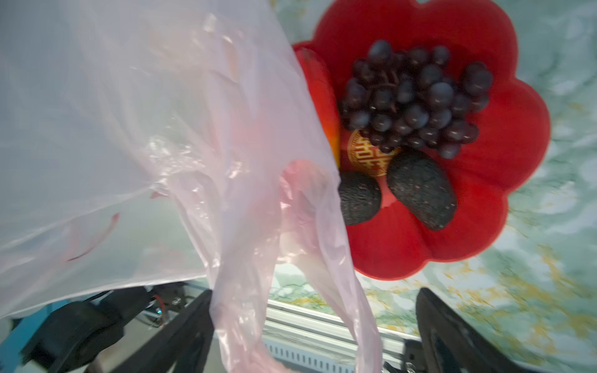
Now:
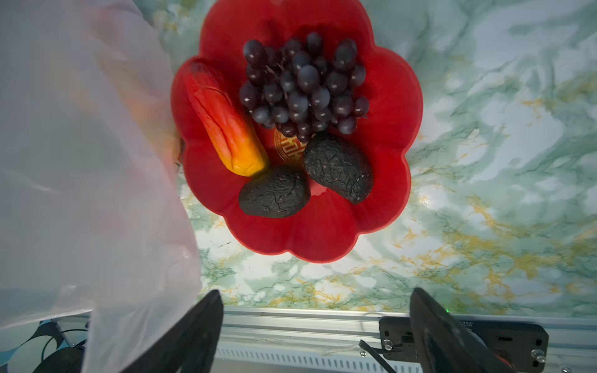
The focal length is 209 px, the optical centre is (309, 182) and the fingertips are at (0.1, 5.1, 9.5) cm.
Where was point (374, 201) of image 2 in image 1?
[452, 232]
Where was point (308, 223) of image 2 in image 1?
[371, 237]
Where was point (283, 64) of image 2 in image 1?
[396, 72]
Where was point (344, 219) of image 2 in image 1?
[413, 242]
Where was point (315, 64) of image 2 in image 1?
[445, 81]
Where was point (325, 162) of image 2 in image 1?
[419, 183]
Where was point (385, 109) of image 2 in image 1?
[495, 143]
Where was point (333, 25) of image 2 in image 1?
[465, 44]
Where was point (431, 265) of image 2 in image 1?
[477, 302]
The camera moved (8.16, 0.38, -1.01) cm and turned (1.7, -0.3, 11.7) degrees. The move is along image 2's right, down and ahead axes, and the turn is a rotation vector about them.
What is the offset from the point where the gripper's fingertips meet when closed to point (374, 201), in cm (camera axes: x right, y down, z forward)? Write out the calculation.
Same point in image 1: (452, 232)
Lens distortion: small
Without the rotation = (452, 232) rotated by (-1.7, 0.3, -11.7) degrees = (462, 208)
Disparity in x = 462 - 374 = 88 px
Pixels from centre = 462 - 309 = 153 px
Depth = (focal length * move right - pixels from centre * move ahead) / disparity = (209 * 8.16 - 153 * (-1.01)) / 88 = (1705.44 - (-154.53)) / 88 = 1859.97 / 88 = 21.1 cm
Right of the camera = (x - centre x) * depth / focal length = (374 - 309) * 21.1 / 209 = 6.6 cm
Down from the camera = (y - centre y) * depth / focal length = (201 - 182) * 21.1 / 209 = 1.9 cm
Offset = (right, down, depth) - fingertips = (6.6, 1.9, 21.1) - (0.1, 5.1, 9.5) = (6.5, -3.2, 11.6) cm
Between the fingers? no
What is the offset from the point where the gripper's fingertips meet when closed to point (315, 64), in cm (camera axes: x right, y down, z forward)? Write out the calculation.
Same point in image 1: (445, 81)
Lens distortion: small
Without the rotation = (445, 81) rotated by (-1.7, 0.3, -11.7) degrees = (422, 63)
Disparity in x = 422 - 315 = 107 px
Pixels from centre = 422 - 309 = 113 px
Depth = (focal length * move right - pixels from centre * move ahead) / disparity = (209 * 8.16 - 113 * (-1.01)) / 107 = (1705.44 - (-114.13)) / 107 = 1819.57 / 107 = 17.0 cm
Right of the camera ~ 0.4 cm
Down from the camera ~ -9.0 cm
Offset = (right, down, depth) - fingertips = (0.4, -9.0, 17.0) - (0.1, 5.1, 9.5) = (0.3, -14.1, 7.5) cm
Between the fingers? no
